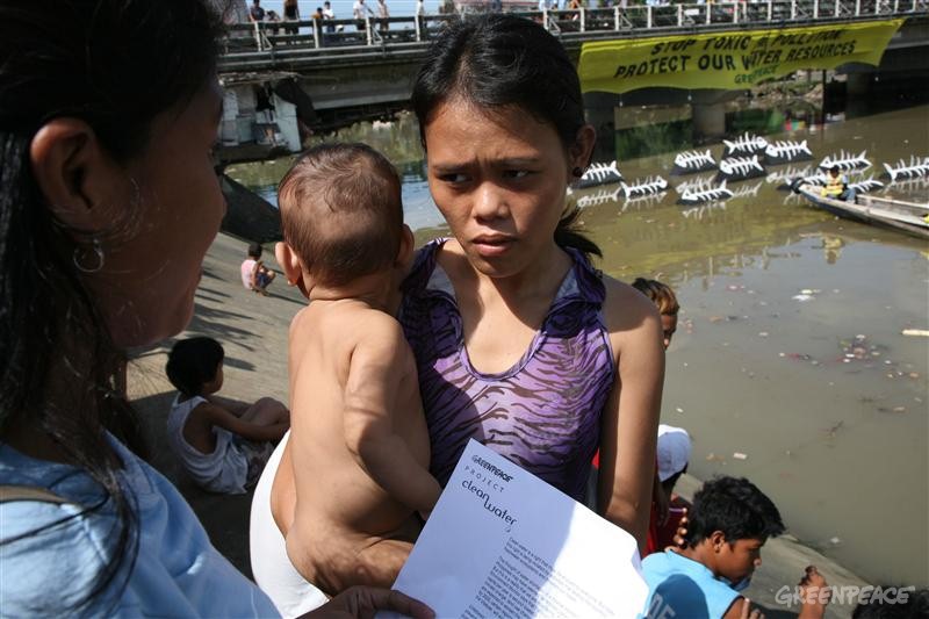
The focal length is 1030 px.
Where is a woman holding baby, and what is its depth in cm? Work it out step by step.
Position in the image: (517, 285)
Edges: (489, 20), (545, 480)
Apparent size = √((545 − 489)² + (480 − 20)²) = 463 px
Actual size ≈ 56.1 cm
Distance = focal length × actual size / apparent size = 1030 × 56.1 / 463 = 124.8 cm
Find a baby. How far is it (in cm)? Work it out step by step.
Position in the image: (350, 371)
Edges: (339, 144), (360, 583)
Apparent size = √((360 − 339)² + (583 − 144)²) = 440 px
Actual size ≈ 54.5 cm
Distance = focal length × actual size / apparent size = 1030 × 54.5 / 440 = 127.6 cm
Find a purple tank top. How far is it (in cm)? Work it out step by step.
Position in the image: (521, 393)
Edges: (403, 304), (598, 434)
Apparent size = √((598 − 403)² + (434 − 304)²) = 234 px
Actual size ≈ 28.6 cm
Distance = focal length × actual size / apparent size = 1030 × 28.6 / 234 = 125.9 cm
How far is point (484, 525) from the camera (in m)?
1.122
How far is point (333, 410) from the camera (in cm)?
126.8
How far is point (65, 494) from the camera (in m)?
0.822
